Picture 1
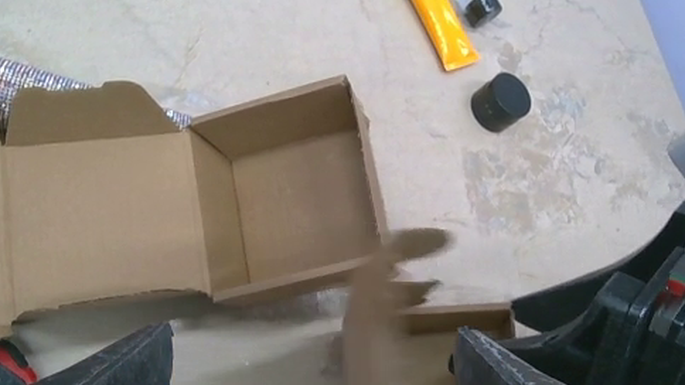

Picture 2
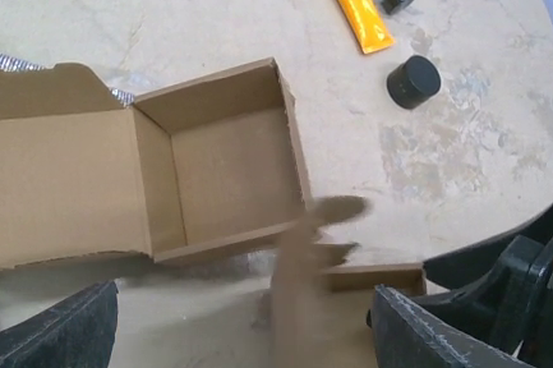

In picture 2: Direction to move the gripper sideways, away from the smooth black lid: left.
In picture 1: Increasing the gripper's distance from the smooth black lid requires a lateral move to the left.
